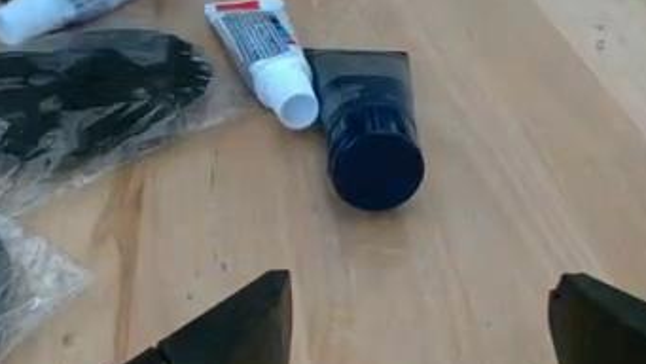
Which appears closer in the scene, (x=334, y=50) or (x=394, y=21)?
(x=334, y=50)

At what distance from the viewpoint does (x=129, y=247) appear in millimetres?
190

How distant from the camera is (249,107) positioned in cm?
24.4

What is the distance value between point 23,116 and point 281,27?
0.103 m

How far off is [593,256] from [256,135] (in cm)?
12.4

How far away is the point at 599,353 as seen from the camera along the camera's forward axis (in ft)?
0.282

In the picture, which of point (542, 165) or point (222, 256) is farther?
point (542, 165)

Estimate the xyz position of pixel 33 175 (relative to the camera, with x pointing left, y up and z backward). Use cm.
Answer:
(9.5, 0.2, -20.9)

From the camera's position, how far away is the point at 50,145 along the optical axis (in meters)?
0.216

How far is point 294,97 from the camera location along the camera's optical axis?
0.220m

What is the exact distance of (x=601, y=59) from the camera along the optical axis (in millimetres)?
280

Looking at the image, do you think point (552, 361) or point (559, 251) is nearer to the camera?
point (552, 361)

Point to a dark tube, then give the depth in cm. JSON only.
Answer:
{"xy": [366, 120], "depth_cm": 19.7}

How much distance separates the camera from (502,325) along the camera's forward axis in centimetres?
17.2

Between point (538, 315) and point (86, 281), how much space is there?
130mm

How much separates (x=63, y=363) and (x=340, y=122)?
106 mm

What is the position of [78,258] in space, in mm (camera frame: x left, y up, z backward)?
(72, -23, -186)

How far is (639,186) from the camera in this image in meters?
0.216
